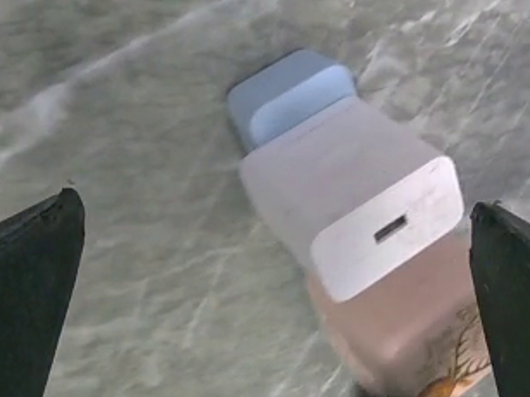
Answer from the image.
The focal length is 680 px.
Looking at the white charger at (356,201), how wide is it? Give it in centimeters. 5.6 centimeters
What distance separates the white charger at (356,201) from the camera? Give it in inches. 8.1 inches
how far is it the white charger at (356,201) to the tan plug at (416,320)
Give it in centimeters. 6.0 centimeters
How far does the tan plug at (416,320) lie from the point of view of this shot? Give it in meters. 0.237 meters
